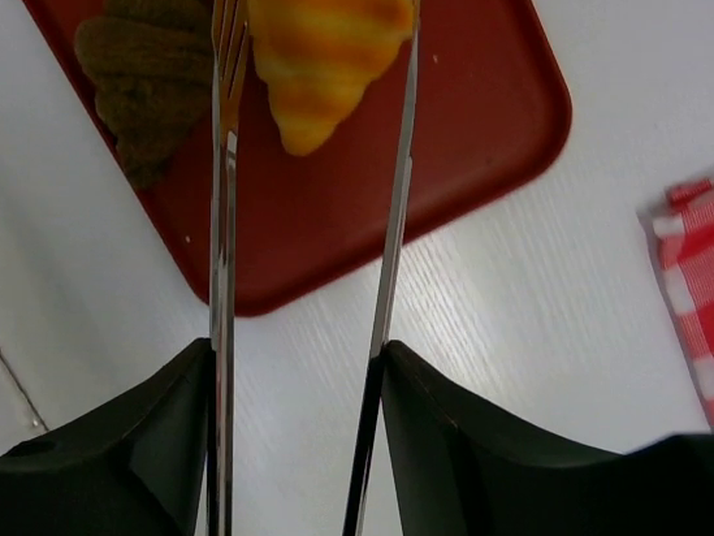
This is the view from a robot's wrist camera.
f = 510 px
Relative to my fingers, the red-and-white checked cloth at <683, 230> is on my right.
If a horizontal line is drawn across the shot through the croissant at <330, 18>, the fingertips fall below it.
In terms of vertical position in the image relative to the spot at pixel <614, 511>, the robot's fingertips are further up.
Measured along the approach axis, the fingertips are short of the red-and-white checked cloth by 11.0 centimetres.
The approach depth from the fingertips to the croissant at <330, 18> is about 14.3 centimetres.
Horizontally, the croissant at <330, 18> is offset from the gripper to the right.
